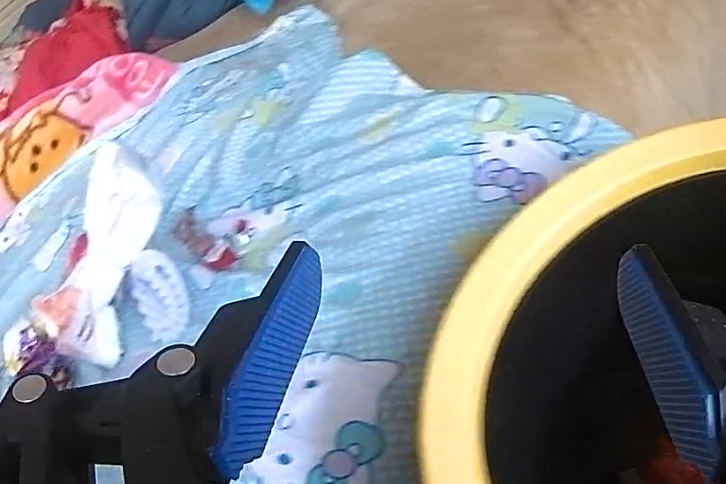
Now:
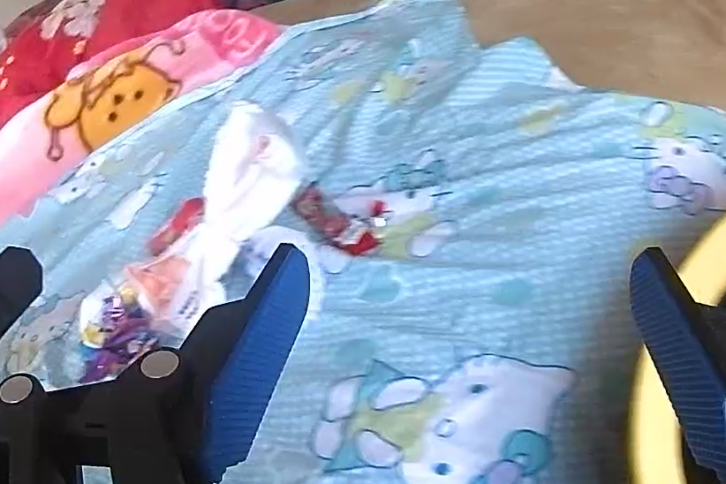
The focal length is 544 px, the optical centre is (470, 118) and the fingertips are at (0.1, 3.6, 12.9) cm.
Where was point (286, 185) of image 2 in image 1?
[149, 213]
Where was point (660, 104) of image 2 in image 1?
[493, 99]
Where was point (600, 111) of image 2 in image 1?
[433, 113]
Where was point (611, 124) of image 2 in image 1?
[442, 124]
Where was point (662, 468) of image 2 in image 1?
[447, 452]
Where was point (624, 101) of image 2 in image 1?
[457, 99]
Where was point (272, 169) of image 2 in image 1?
[130, 199]
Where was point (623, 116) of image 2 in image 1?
[456, 114]
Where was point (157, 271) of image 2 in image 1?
[57, 301]
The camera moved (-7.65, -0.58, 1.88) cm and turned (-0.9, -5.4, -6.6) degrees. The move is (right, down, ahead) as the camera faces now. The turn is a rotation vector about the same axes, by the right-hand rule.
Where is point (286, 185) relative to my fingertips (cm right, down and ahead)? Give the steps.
Same point in image 1: (149, 213)
Lens distortion: too large to triangulate
Depth: about 30.4 cm
Right of the camera: about -10.8 cm
Down from the camera: about 3.9 cm
Offset = (right, down, depth) - fingertips = (-10.8, 3.9, 30.4) - (0.1, 3.6, 12.9) = (-10.9, 0.3, 17.5) cm
If I closed now, would that point be between the fingertips? no
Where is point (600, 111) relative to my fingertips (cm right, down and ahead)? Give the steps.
Same point in image 1: (433, 113)
Lens distortion: small
With the camera's turn undone = (433, 113) rotated by (0.9, 5.4, 6.6) degrees = (486, 103)
Parallax in x = 486 - 600 = -114 px
Pixels from centre = 486 - 470 = 16 px
Depth = (focal length * move right - pixels from centre * move ahead) / parallax = (544 * (-7.65) - 16 * 1.88) / (-114) = (-4161.6 - 30.08) / (-114) = -4191.68 / (-114) = 36.8 cm
Right of the camera: about 9.0 cm
Down from the camera: about -0.5 cm
Offset = (right, down, depth) - fingertips = (9.0, -0.5, 36.8) - (0.1, 3.6, 12.9) = (8.9, -4.1, 23.9) cm
If I closed now, would that point be between the fingertips? no
